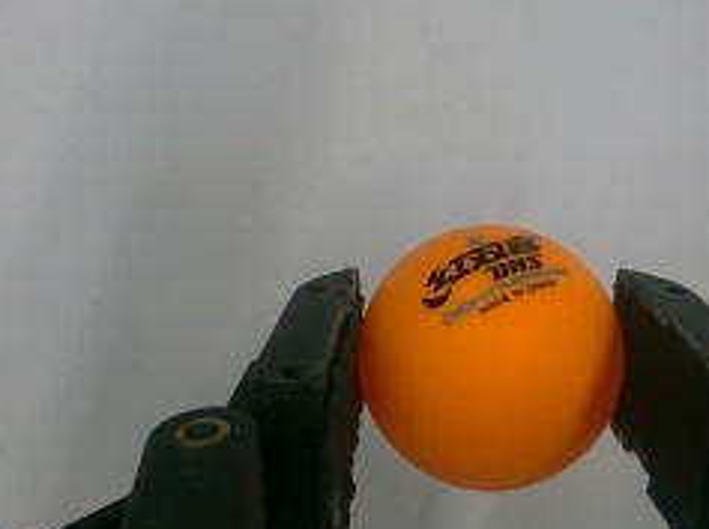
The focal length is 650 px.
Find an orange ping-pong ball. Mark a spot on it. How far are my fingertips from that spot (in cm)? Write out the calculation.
Where the fingertips would meet: pixel (486, 324), depth ≈ 11.4 cm
Orange ping-pong ball: pixel (489, 333), depth ≈ 7.6 cm
Ahead = object depth − fingertip depth = 7.6 − 11.4 = -3.8 cm
Right of the fingertips ≈ -0.3 cm
Down from the fingertips ≈ -0.1 cm
Distance = √(ahead² + right² + down²) = √((-3.8)² + (-0.3)² + (-0.1)²) = 3.8 cm
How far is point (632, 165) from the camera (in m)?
0.18
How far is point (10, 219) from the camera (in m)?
0.18
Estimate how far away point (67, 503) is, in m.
0.17
